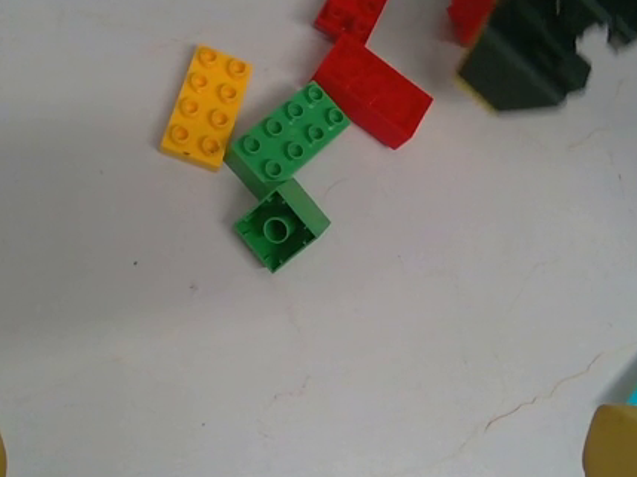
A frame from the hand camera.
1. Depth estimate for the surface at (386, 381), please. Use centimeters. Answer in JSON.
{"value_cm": 31.0}
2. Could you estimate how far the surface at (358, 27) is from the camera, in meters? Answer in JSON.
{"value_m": 0.331}
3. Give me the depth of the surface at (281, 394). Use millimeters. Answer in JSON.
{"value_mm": 288}
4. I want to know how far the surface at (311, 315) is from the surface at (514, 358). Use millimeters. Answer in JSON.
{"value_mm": 125}
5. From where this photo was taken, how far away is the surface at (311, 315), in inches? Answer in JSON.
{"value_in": 11.9}
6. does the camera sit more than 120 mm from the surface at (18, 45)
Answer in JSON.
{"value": true}
